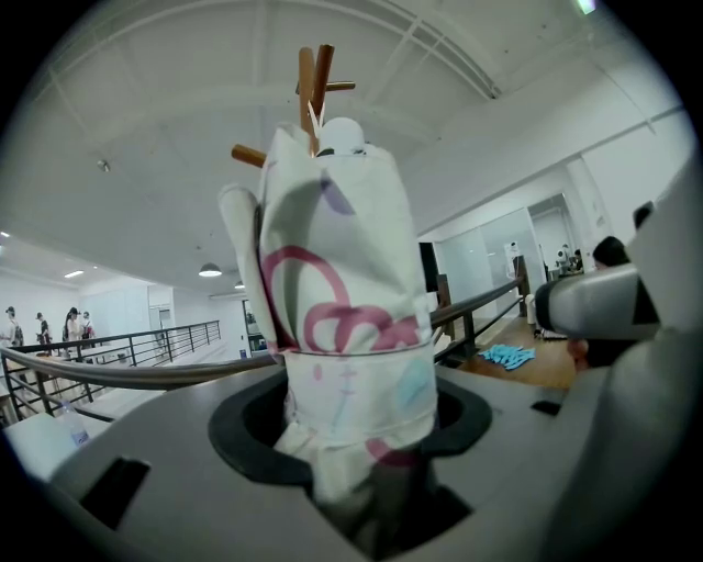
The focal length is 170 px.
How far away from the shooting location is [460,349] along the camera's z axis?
0.857 meters

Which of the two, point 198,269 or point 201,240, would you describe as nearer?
point 201,240

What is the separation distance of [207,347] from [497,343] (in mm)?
7934

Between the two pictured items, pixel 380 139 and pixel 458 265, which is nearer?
pixel 380 139

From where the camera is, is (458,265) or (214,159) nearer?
(214,159)

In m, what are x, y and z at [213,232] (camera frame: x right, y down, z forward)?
(-3.424, -1.208, 3.334)

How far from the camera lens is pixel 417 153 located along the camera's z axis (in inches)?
106.43

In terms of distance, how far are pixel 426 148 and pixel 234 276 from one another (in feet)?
22.545

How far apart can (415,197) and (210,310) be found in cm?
788.6

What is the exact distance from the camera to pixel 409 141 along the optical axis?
94.27 inches

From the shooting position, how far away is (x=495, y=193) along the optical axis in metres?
1.824

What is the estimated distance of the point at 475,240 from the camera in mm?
3866

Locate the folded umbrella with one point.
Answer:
(339, 276)

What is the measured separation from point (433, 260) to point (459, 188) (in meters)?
2.371

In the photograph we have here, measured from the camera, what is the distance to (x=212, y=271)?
321.7 centimetres

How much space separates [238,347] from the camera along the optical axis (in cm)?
615.7

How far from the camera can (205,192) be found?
2312 mm

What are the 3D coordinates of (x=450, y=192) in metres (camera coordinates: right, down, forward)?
(1.725, -1.537, 2.438)
